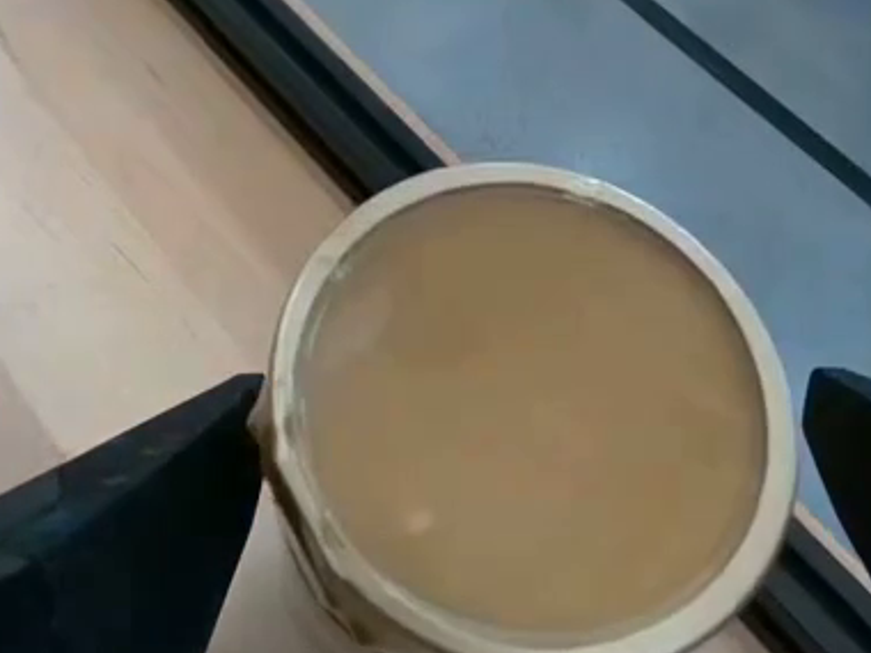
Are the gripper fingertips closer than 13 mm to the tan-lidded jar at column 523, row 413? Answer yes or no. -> No
